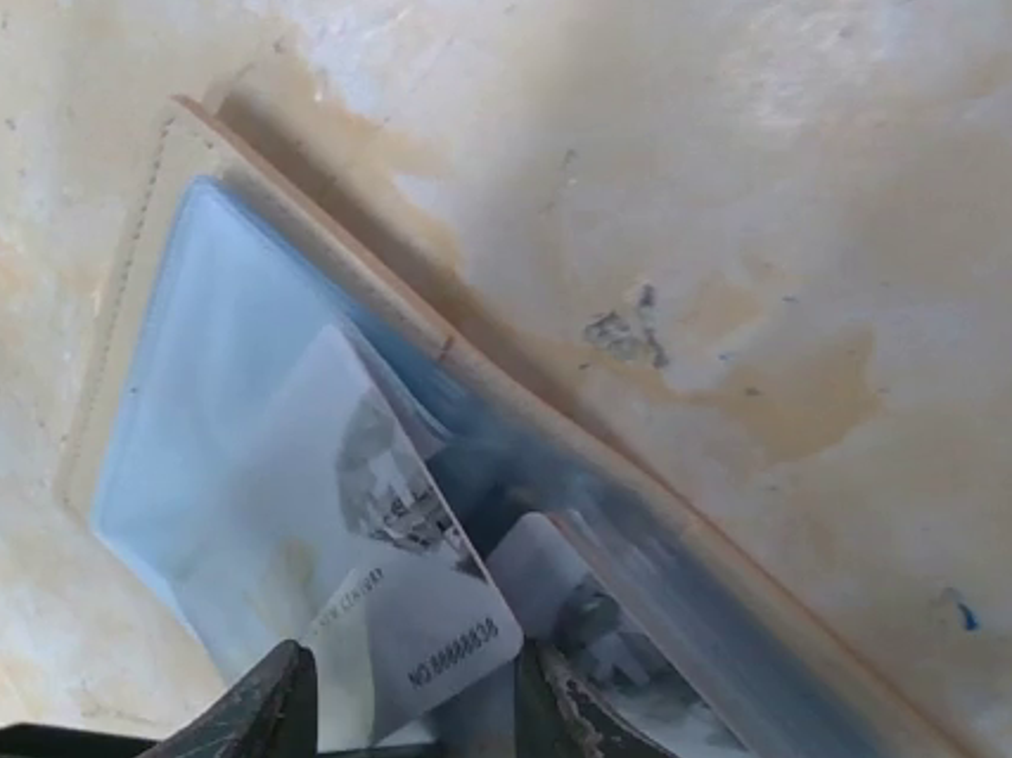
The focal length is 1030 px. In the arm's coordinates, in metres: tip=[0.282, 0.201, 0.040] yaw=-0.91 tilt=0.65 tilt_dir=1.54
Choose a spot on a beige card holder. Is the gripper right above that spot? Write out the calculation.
Beige card holder: at (200, 150)
Going straight down, the gripper lands at: (432, 642)
Error right in the picture ≈ -0.056 m
Error up in the picture ≈ 0.064 m
Picture right, in the arm's axes = (cos(yaw), sin(yaw)) = (cos(-0.91), sin(-0.91)) = (0.614, -0.790)
Picture up, in the arm's axes = (-sin(yaw), cos(yaw)) = (0.790, 0.614)
Move = error right * picture right + error up * picture up = -0.056 * (0.614, -0.790) + 0.064 * (0.790, 0.614) = (0.016, 0.084) m
New position = tip + move = (0.282, 0.201) + (0.016, 0.084) = (0.298, 0.285) m
Length of the move = sqrt(0.016^2 + 0.084^2) = 0.086 m
Lined up (within 0.02 m)? 0.086 >= 0.02, so no
